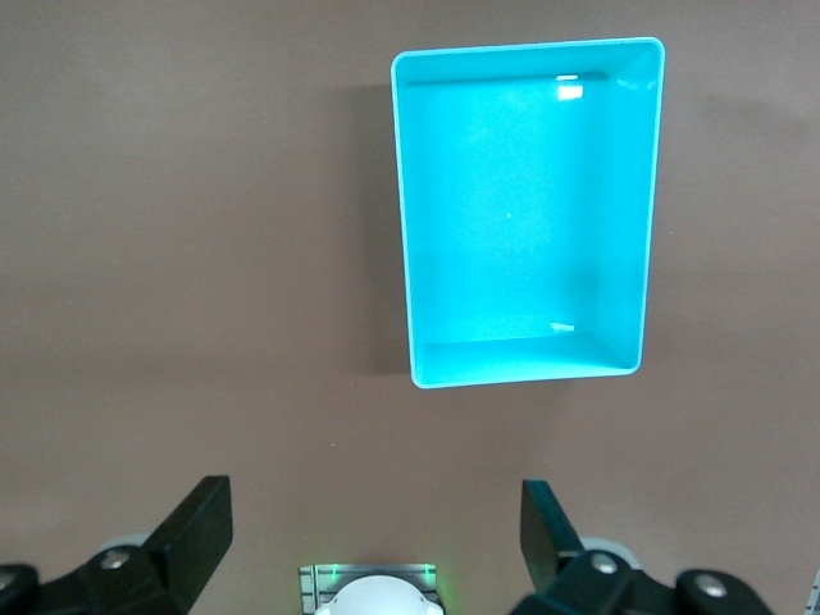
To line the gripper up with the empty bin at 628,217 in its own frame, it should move 23.8cm right and 11.4cm up.
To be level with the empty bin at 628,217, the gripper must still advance 36.2cm.
